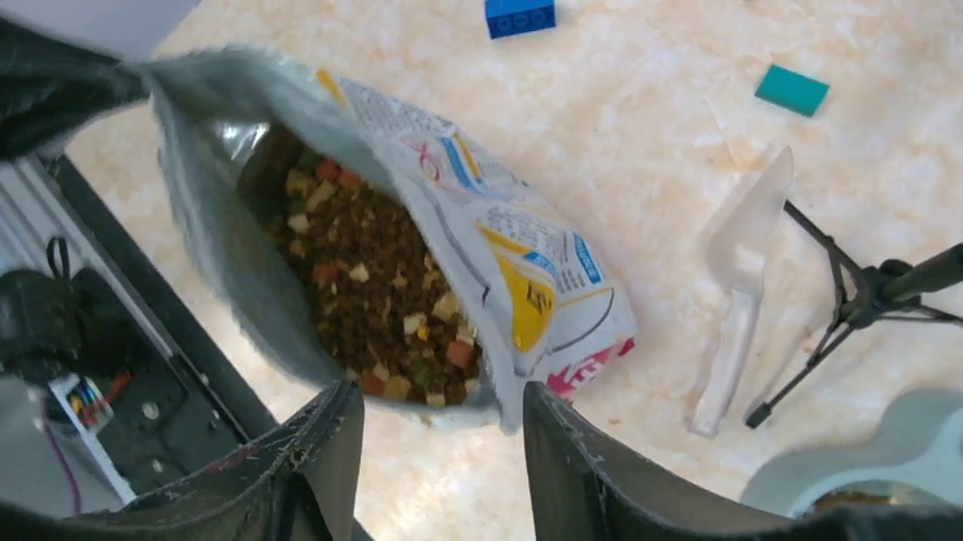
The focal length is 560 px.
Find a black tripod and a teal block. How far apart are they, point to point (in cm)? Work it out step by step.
Black tripod: at (892, 284), depth ≈ 35.2 cm
Teal block: at (788, 90), depth ≈ 46.3 cm
Difference across the image ≈ 16.9 cm
Depth difference = 46.3 − 35.2 = 11.1 cm
Total distance = √(difference across the image² + depth difference²) = √(16.9² + 11.1²) = 20.2 cm
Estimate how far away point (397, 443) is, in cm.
49.6
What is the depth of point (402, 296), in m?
0.357
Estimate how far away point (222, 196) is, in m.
0.278
